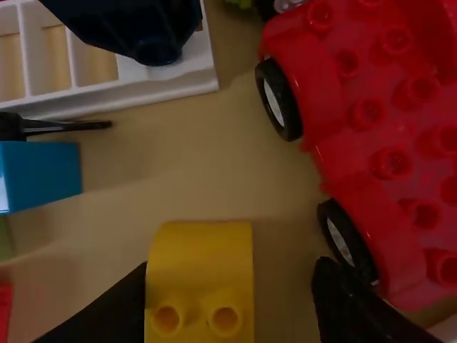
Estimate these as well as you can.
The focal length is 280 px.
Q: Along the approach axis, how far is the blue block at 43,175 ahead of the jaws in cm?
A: 0.6 centimeters
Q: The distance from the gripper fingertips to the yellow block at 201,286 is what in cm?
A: 1.9 centimeters
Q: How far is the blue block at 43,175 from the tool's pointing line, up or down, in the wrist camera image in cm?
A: 3.5 centimeters up
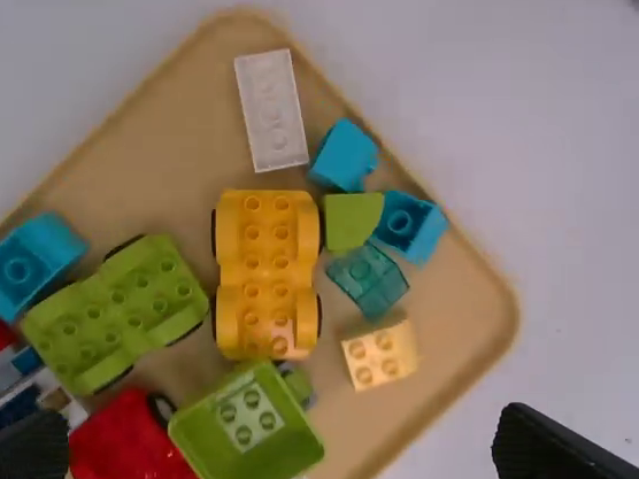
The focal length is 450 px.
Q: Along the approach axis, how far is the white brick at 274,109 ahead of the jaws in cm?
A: 20.3 centimeters
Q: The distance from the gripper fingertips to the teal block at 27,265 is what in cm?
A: 20.7 centimeters
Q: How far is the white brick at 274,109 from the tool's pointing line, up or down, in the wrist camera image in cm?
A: 4.1 centimeters up
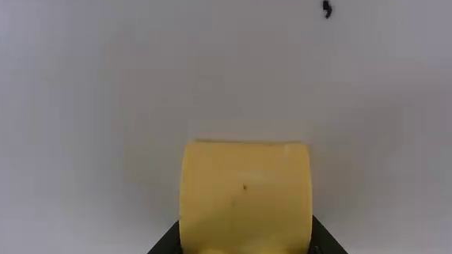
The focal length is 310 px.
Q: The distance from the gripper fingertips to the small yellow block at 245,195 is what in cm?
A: 2.7 centimeters
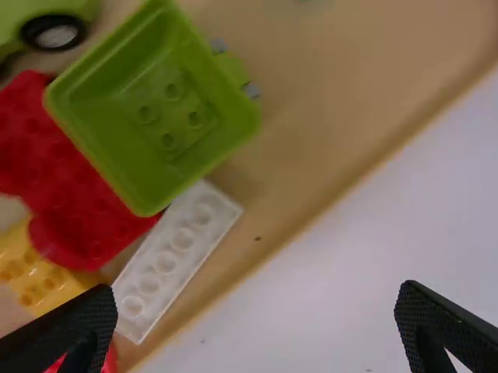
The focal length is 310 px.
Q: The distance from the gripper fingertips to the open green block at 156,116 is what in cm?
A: 9.5 centimeters
